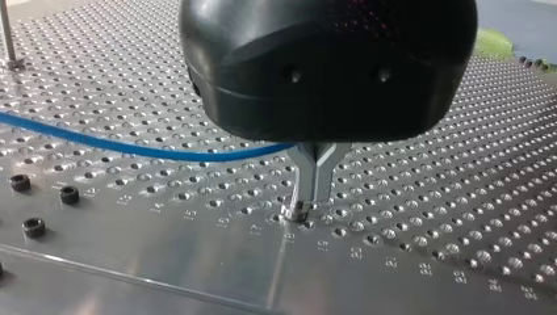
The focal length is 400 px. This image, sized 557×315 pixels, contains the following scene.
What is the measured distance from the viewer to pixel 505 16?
1006 mm

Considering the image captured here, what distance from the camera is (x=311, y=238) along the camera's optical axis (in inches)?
9.27

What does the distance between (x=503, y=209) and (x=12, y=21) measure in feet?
1.793

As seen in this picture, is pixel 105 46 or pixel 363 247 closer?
pixel 363 247

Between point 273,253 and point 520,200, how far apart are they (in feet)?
0.713

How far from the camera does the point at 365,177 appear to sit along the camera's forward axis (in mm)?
305

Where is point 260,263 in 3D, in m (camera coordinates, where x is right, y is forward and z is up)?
(-0.011, 0.212, -0.052)

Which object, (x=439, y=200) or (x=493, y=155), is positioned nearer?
(x=439, y=200)

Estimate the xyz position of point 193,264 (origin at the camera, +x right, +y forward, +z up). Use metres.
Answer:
(-0.045, 0.203, -0.050)

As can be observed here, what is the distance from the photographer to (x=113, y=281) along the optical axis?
18.6 centimetres

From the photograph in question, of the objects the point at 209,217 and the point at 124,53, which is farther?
the point at 124,53

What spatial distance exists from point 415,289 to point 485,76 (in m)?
0.511

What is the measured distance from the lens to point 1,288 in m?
0.173

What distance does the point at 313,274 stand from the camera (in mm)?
211

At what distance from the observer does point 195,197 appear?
249mm

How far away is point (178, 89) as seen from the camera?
38.4cm

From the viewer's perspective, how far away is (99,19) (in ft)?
1.742

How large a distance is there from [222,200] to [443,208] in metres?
0.158

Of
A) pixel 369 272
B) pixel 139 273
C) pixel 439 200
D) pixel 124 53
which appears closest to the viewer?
pixel 139 273

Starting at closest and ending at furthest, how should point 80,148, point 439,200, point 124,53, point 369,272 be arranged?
point 369,272
point 80,148
point 439,200
point 124,53

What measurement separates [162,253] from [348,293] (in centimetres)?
9.8

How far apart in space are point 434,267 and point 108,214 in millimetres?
188

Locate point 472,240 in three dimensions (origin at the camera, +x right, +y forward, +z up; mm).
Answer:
(124, 260, -49)
